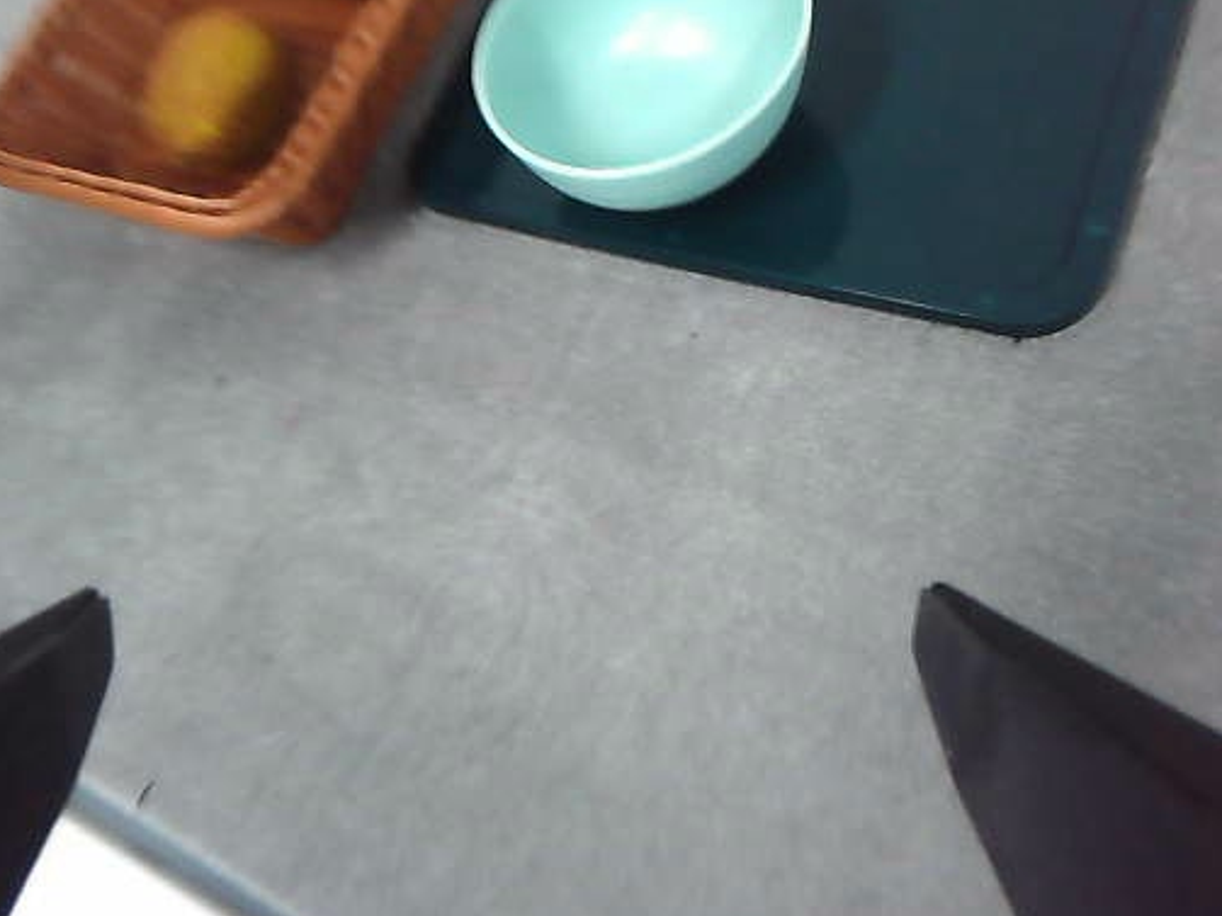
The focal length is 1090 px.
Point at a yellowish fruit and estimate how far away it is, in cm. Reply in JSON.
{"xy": [219, 86], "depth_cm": 45.4}
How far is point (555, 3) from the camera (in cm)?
41.9
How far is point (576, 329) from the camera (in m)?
0.405
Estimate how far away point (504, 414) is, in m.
0.399
